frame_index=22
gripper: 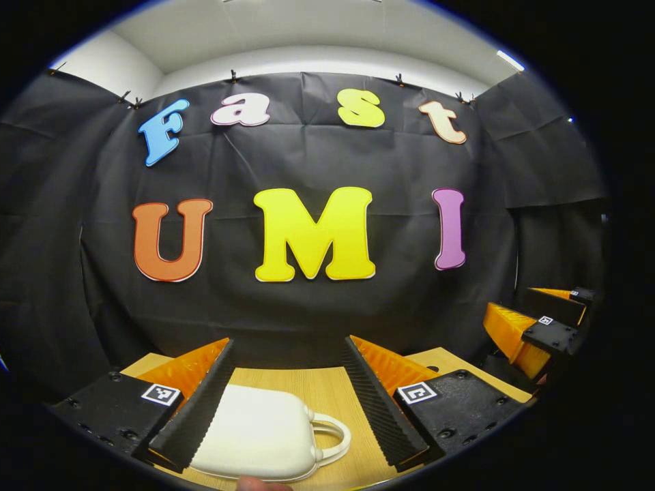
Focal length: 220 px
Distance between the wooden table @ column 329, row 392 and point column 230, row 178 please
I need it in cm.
I'd say 65.7 cm.
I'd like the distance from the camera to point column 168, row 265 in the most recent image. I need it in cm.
The depth is 44.3 cm.
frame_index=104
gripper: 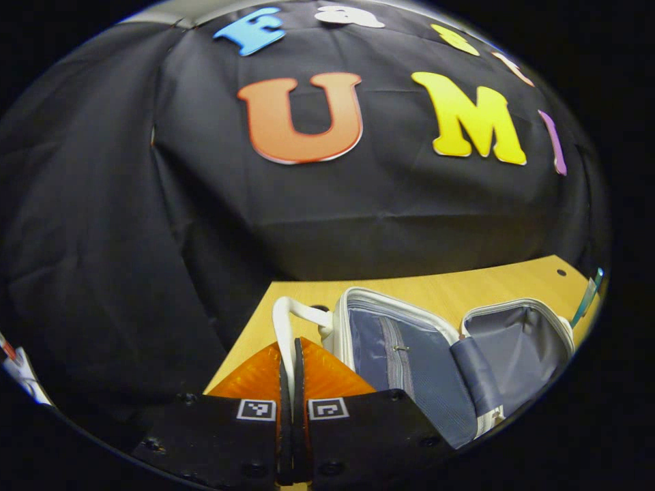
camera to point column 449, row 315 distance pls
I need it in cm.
Its depth is about 34.7 cm.
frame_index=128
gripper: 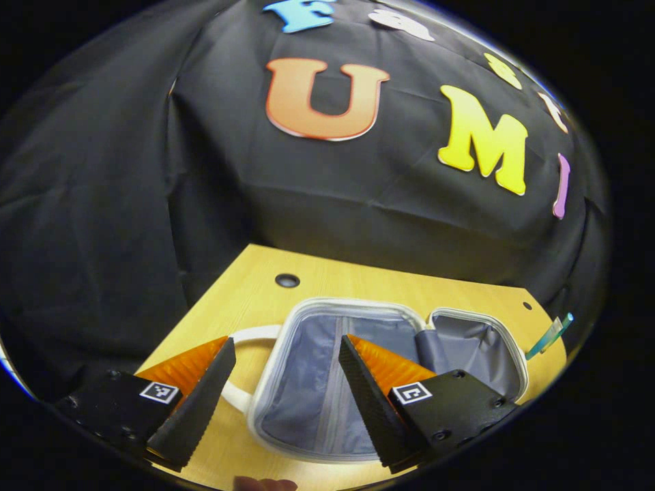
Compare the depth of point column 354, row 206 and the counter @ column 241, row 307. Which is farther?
Farther: point column 354, row 206
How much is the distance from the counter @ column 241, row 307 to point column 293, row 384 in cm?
Just about 18.1 cm.
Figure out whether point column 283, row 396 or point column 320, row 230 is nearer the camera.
Point column 283, row 396 is closer.
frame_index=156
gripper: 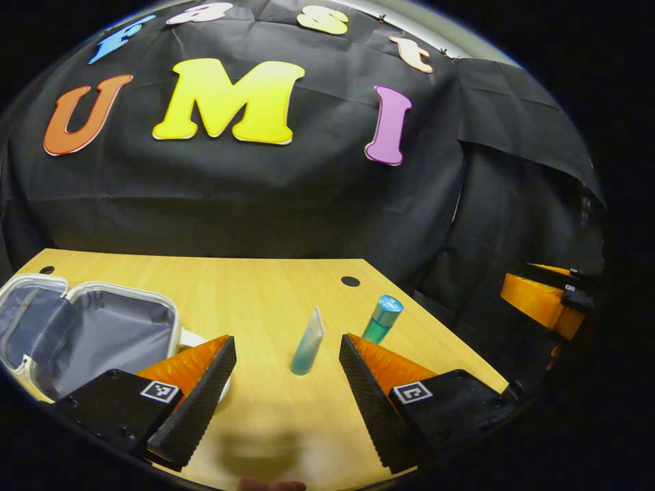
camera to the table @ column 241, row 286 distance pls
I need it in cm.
I'd estimate 42.7 cm.
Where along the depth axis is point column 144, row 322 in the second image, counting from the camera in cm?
34.9 cm.
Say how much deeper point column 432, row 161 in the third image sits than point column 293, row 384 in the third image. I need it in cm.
Looks like 27.7 cm.
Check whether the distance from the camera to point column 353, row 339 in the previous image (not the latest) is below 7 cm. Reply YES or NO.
NO
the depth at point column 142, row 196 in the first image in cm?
Depth: 42.9 cm.
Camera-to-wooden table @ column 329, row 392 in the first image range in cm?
Roughly 40.4 cm.
